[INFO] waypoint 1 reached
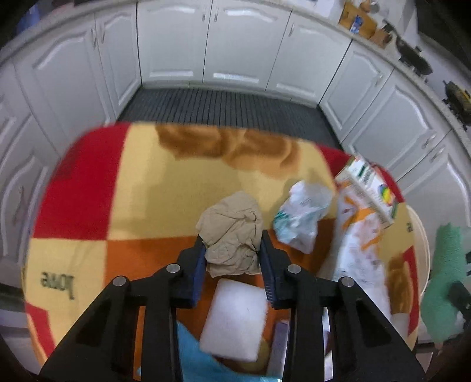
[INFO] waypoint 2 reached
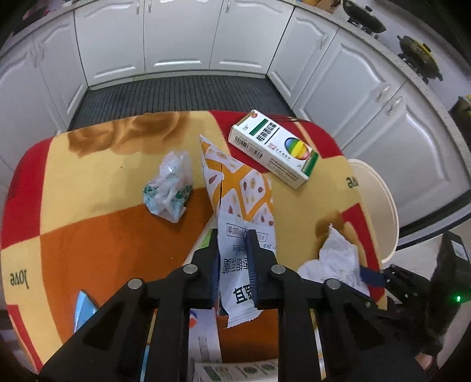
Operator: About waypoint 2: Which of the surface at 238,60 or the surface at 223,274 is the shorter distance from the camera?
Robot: the surface at 223,274
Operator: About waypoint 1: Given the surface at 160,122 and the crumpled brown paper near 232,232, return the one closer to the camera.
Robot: the crumpled brown paper near 232,232
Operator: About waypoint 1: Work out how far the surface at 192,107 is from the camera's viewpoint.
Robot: approx. 40.3 inches
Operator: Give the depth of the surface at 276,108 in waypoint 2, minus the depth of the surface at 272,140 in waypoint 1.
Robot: 34.5 inches
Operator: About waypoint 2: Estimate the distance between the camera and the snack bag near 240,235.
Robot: approx. 4.5 inches
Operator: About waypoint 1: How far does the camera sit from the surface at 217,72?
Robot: approx. 40.6 inches
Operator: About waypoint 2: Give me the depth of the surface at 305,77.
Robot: approx. 33.2 inches
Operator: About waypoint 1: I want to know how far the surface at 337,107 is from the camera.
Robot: approx. 39.9 inches
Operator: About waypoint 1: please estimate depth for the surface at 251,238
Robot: approx. 4.3 inches
